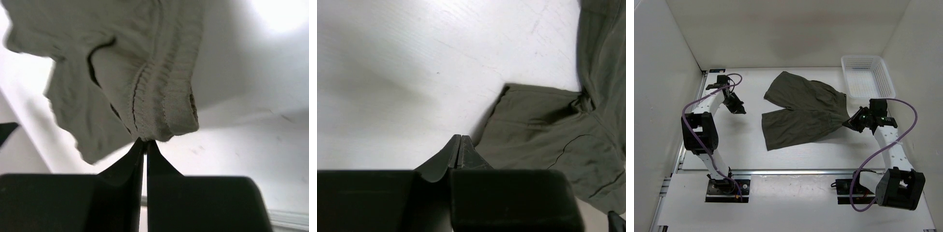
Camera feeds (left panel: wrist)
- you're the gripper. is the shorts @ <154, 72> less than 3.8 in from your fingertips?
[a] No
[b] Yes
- b
